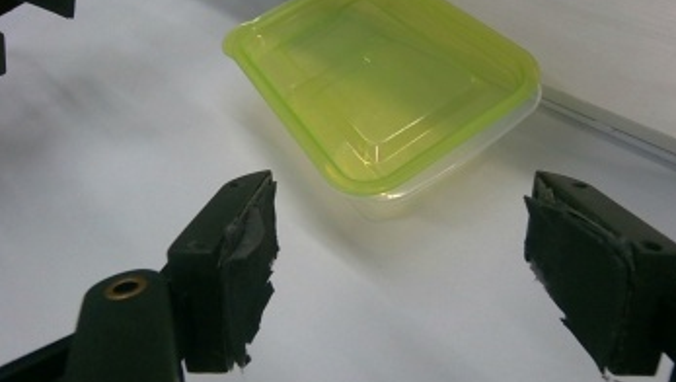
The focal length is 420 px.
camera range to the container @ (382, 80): 8 in
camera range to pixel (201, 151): 11 in
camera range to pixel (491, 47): 8 in
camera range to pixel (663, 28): 9 in
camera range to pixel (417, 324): 7 in
